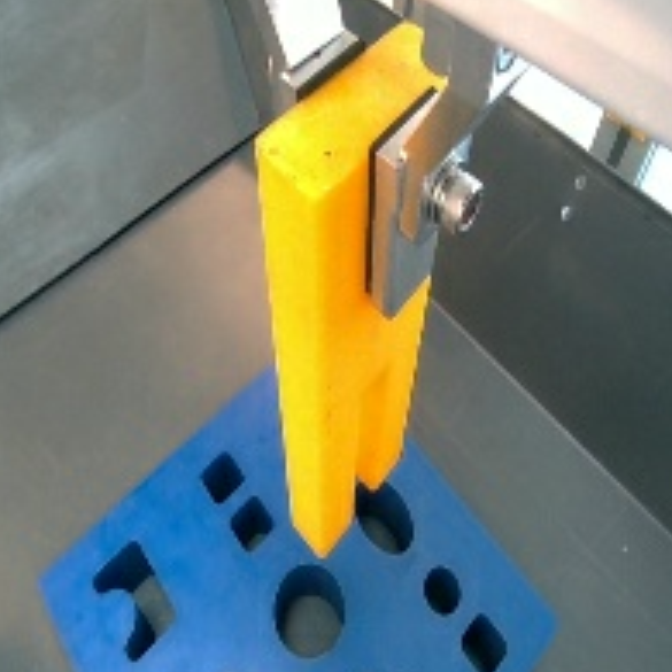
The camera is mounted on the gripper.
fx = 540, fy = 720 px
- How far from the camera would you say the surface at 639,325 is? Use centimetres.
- 37.6 cm.
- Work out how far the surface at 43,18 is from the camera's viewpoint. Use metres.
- 0.480 m.
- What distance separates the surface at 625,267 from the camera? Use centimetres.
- 37.3 cm.
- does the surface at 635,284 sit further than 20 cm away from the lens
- Yes.
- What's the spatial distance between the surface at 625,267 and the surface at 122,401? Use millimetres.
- 390 mm.
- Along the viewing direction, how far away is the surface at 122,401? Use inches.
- 17.3 in.
